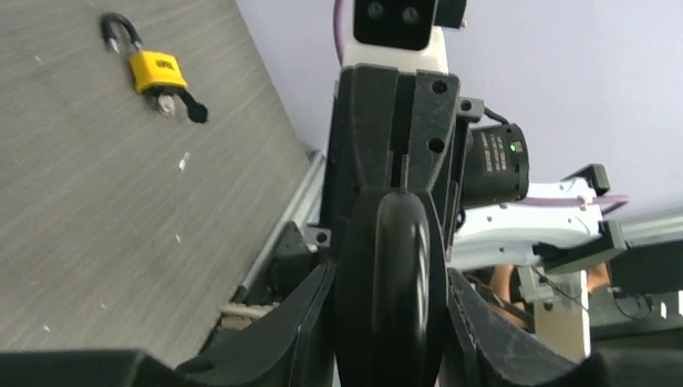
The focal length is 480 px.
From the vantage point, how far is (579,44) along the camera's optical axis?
2.283 ft

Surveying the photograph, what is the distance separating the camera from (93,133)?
444 mm

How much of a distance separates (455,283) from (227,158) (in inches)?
21.15

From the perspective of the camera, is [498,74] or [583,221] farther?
[498,74]

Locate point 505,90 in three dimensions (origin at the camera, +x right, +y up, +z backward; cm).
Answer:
(26.5, 16.6, -75.5)

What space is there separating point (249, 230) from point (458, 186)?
42.1 centimetres

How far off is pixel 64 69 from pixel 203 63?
0.204 meters

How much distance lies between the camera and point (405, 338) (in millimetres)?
97

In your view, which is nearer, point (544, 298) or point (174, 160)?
point (174, 160)

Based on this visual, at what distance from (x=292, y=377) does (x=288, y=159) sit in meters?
0.694

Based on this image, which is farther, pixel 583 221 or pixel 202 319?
pixel 202 319

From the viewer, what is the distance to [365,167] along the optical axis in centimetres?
20.8

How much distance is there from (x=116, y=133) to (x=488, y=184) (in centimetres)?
34.6

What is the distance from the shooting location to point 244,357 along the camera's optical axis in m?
0.076

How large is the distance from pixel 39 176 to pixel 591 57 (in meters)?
0.715

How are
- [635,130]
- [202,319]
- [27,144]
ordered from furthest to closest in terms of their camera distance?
[635,130]
[202,319]
[27,144]

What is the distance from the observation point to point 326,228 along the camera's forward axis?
0.828 ft

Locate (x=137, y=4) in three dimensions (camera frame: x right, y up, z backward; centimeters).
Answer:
(-21.4, 19.9, -53.7)

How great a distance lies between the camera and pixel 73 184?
414 millimetres

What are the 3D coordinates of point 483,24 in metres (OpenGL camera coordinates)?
(0.215, 0.254, -0.712)

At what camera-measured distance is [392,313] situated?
0.096 m

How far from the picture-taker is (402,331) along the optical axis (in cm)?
9.6

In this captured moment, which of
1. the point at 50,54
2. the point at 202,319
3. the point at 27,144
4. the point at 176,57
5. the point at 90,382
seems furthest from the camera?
the point at 176,57
